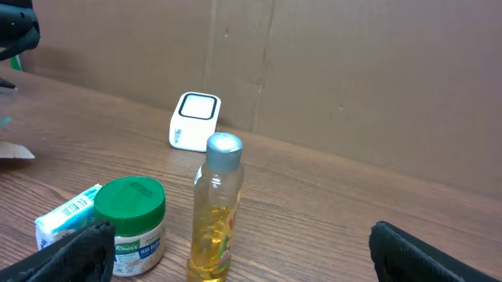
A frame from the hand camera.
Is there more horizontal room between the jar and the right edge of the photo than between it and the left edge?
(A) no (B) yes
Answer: B
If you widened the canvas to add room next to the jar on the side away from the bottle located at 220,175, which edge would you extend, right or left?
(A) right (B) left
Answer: B
